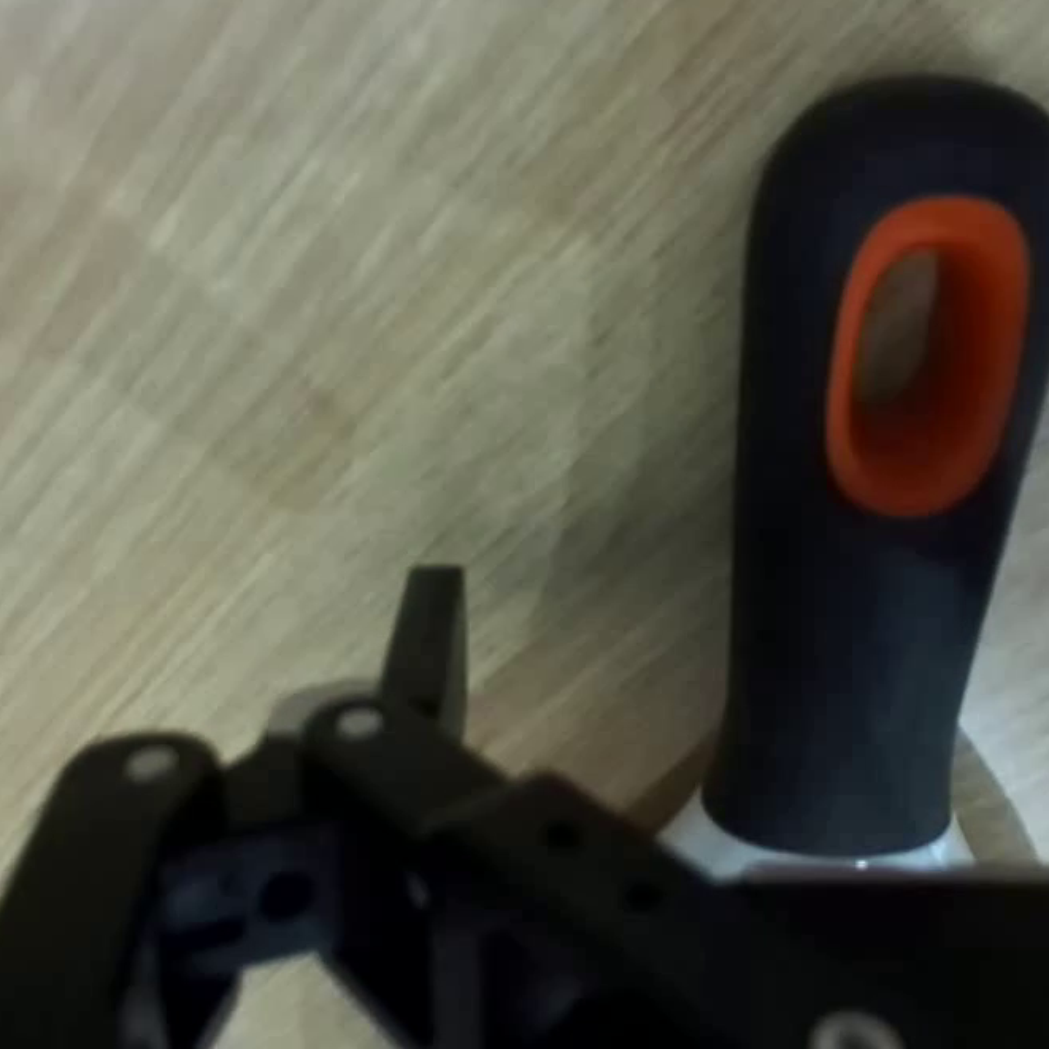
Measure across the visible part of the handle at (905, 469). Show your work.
Real span ≈ 3.4 cm
Endpoints: (737, 449), (1020, 483)
Span in the image = √((1020 - 737)² + (483 - 449)²) = 285 px
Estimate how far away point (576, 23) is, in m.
0.132
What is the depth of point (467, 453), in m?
0.164
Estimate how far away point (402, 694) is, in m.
0.125
